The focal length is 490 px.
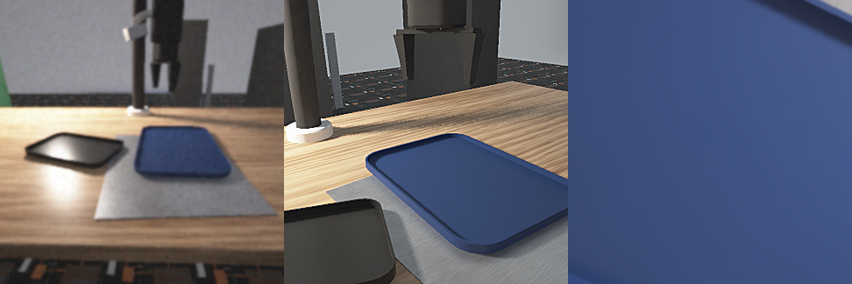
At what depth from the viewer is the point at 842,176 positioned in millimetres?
263

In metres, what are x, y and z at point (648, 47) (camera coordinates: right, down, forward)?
(-0.031, -0.048, 0.252)

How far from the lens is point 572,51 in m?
0.257

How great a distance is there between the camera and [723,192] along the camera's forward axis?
0.896 feet

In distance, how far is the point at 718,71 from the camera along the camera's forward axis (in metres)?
0.252

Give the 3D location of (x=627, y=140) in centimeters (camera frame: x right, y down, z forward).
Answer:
(-4.4, -0.1, 26.9)

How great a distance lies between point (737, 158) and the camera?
0.873 ft

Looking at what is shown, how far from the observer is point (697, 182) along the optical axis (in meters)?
0.273

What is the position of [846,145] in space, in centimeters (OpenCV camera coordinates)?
(7.3, 0.2, 25.8)

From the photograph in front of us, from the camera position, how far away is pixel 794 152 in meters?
0.262

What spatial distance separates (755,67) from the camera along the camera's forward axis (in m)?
0.250

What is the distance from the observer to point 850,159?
0.852 ft
